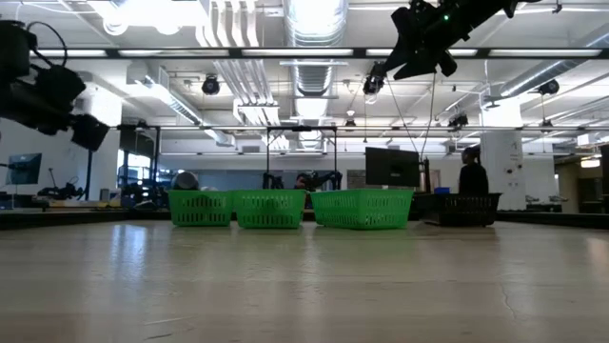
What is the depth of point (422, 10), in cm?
54.1
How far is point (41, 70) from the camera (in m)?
0.52
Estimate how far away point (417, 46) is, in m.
0.53
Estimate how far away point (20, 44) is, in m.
0.46
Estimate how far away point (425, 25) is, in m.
0.54
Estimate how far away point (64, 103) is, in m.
0.53
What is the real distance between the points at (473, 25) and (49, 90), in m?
0.71
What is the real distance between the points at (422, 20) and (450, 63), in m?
0.10
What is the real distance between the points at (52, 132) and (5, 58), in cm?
14.4
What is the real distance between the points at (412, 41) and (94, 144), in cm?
56.7
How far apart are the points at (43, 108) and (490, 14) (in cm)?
72.8
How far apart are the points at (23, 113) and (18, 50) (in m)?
0.09
